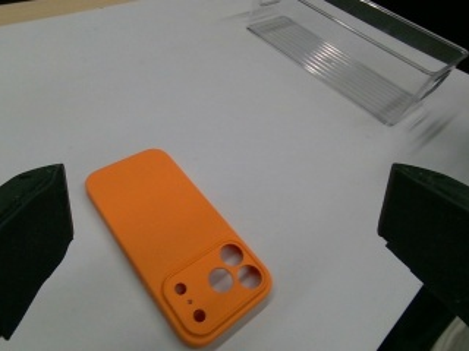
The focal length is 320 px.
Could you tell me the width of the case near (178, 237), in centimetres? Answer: I'd estimate 7.6 centimetres.
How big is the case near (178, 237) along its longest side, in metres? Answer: It comes to about 0.153 metres.
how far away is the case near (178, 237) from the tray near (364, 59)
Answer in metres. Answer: Looks like 0.339 metres.
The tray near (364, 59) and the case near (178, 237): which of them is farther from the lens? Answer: Looks like the tray.
